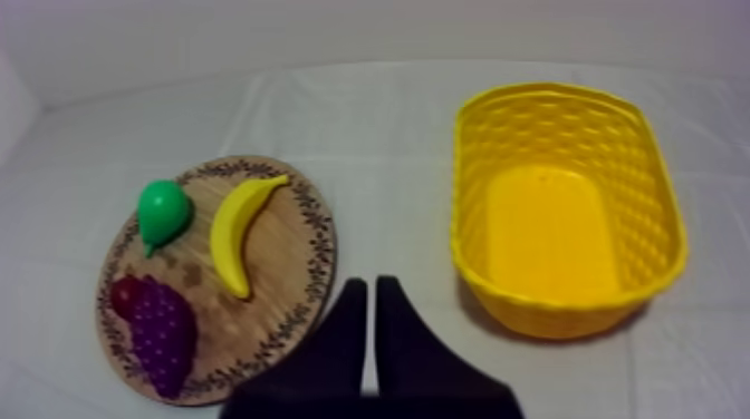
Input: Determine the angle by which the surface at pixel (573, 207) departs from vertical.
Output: 89 degrees
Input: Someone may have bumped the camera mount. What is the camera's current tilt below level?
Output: 52 degrees
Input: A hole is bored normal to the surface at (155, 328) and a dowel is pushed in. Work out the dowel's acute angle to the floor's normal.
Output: 11 degrees
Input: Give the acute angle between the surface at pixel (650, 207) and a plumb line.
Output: 13 degrees
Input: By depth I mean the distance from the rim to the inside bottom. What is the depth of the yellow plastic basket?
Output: 102 millimetres
